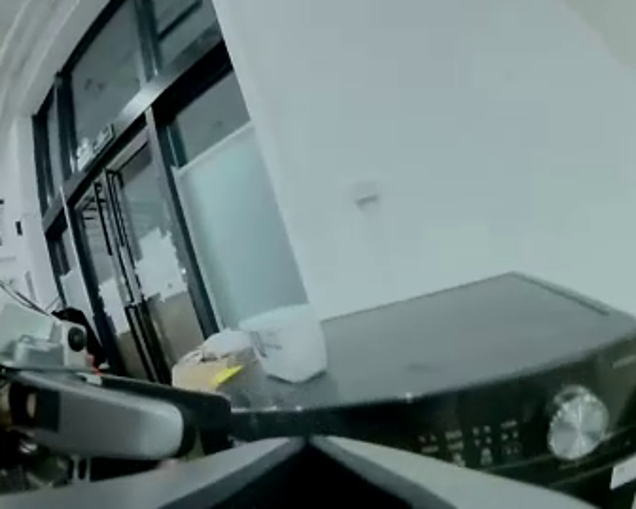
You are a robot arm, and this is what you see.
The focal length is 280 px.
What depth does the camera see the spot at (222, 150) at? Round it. About 1.8 meters
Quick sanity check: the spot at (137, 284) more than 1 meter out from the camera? Yep
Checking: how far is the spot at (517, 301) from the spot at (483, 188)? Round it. About 0.7 meters
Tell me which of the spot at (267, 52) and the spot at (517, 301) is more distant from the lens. The spot at (267, 52)
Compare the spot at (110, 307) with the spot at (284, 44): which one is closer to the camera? The spot at (284, 44)
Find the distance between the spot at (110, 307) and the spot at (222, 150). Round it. About 2.0 meters
